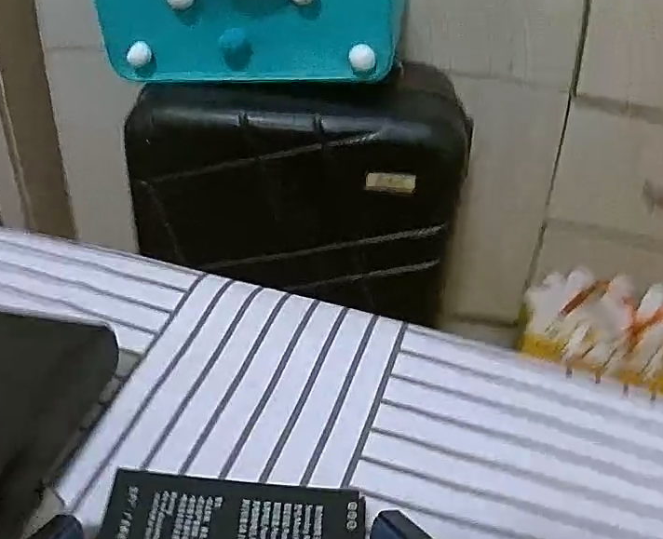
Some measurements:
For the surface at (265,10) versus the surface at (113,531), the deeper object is the surface at (265,10).
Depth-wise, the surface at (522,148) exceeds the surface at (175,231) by 5 inches.
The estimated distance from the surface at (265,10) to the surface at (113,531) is 24 inches.
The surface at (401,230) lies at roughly 28 inches from the camera.
